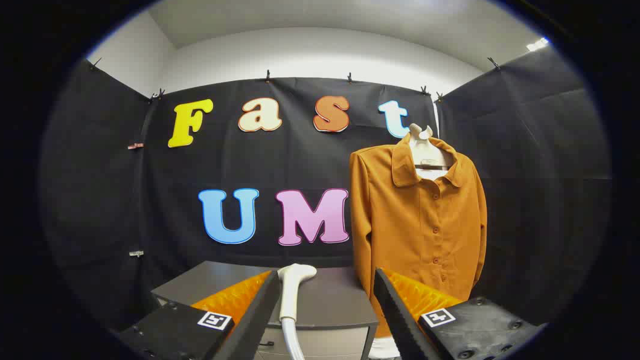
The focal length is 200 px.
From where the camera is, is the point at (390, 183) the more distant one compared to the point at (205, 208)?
No.
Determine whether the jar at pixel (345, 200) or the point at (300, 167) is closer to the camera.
Not found.
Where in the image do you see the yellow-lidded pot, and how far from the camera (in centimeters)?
Not in frame.
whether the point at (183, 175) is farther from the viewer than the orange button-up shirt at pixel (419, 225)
Yes.
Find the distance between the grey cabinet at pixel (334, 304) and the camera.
35.7cm.
